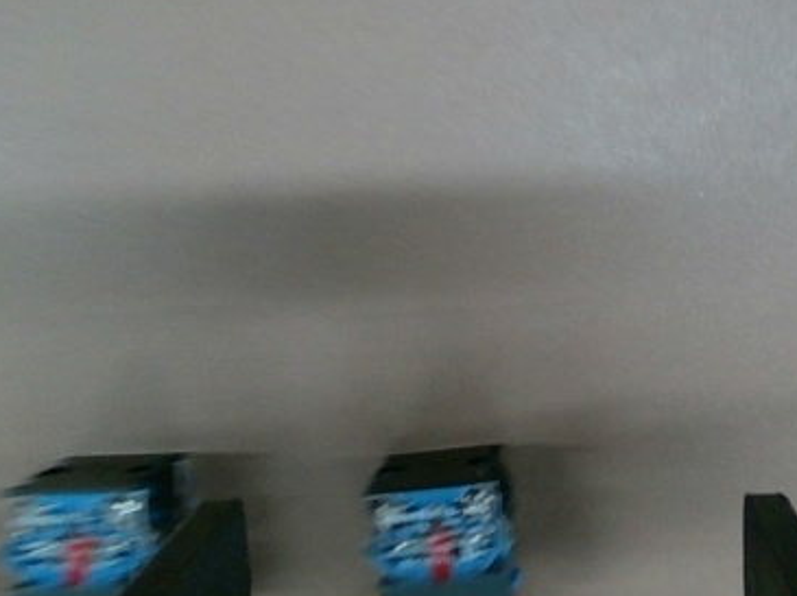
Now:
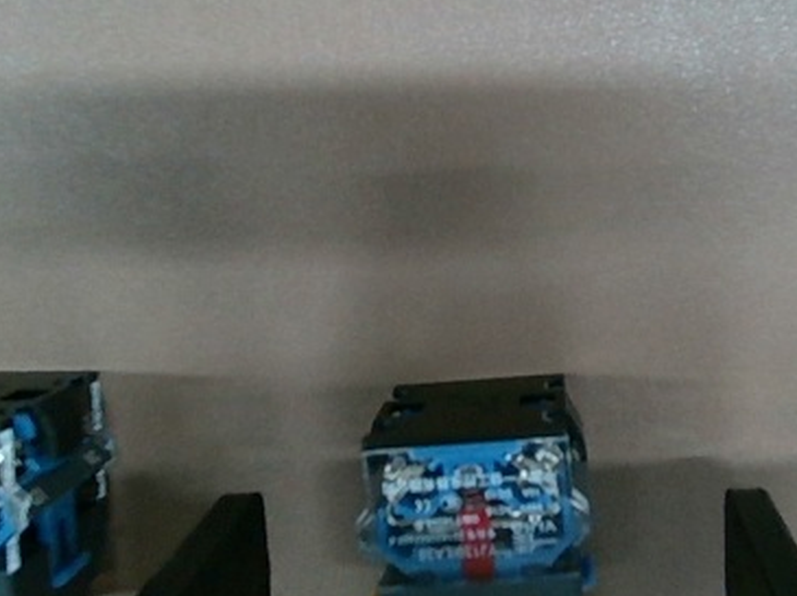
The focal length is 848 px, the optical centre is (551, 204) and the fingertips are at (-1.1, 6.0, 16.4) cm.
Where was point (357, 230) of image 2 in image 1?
[372, 316]
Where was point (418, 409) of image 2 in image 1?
[399, 470]
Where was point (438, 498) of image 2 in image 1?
[413, 526]
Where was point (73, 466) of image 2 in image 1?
[172, 515]
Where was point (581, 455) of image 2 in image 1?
[507, 494]
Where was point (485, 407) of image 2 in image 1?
[444, 467]
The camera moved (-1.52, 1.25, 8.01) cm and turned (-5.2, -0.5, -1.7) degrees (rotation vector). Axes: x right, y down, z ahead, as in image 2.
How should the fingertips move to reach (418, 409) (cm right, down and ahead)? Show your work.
Same point in image 1: (399, 470)
Lens distortion: small, but there's too little parallax to triangulate reliably
Depth by eye ≈ 15.1 cm
Right of the camera = (x - centre x) · depth / focal length = (418 - 551) · 15.1 / 848 = -2.4 cm
Down from the camera = (y - centre y) · depth / focal length = (409 - 204) · 15.1 / 848 = 3.7 cm
Offset = (right, down, depth) - fingertips = (-2.4, 3.7, 15.1) - (-1.1, 6.0, 16.4) = (-1.3, -2.3, -1.3) cm
Between the fingers? no
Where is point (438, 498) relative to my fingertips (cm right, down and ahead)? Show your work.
Same point in image 1: (413, 526)
Lens distortion: small
Corrected for the turn = (413, 526) rotated by (5.2, 0.5, 1.7) degrees = (416, 436)
Disparity in y = 436 - 498 = -62 px
Pixels from centre = 436 - 204 = 232 px
Depth = (focal length · move down - pixels from centre · move ahead) / disparity = (848 · 1.25 - 232 · 8.01) / (-62) = (1060 - 1858.32) / (-62) = -798.32 / (-62) = 12.9 cm
Right of the camera = (x - centre x) · depth / focal length = (438 - 551) · 12.9 / 848 = -1.7 cm
Down from the camera = (y - centre y) · depth / focal length = (498 - 204) · 12.9 / 848 = 4.5 cm
Offset = (right, down, depth) - fingertips = (-1.7, 4.5, 12.9) - (-1.1, 6.0, 16.4) = (-0.6, -1.5, -3.5) cm
Between the fingers? no
